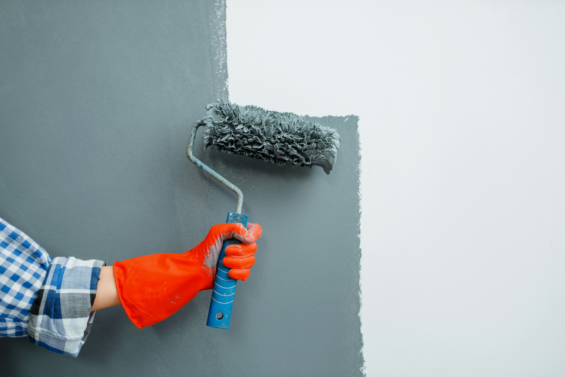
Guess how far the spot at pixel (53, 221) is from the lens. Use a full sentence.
Measured from the camera, the spot at pixel (53, 221) is 561 mm away.
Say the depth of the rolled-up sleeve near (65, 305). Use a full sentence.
The camera's distance to the rolled-up sleeve near (65, 305) comes out to 477 mm.
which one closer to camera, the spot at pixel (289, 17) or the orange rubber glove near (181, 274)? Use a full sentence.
Between the spot at pixel (289, 17) and the orange rubber glove near (181, 274), the lens is nearest to the orange rubber glove near (181, 274).
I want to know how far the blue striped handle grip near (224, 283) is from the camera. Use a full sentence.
In camera coordinates, the blue striped handle grip near (224, 283) has a depth of 503 mm.
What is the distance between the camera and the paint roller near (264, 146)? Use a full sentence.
Looking through the camera, the paint roller near (264, 146) is about 529 mm away.
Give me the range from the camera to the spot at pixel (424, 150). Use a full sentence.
In camera coordinates, the spot at pixel (424, 150) has a depth of 633 mm.
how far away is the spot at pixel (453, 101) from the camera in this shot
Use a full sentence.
Seen from the camera, the spot at pixel (453, 101) lies at a depth of 639 mm.
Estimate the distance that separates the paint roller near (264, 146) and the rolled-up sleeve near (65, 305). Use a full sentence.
A string stretched from the paint roller near (264, 146) to the rolled-up sleeve near (65, 305) would measure 326 mm.
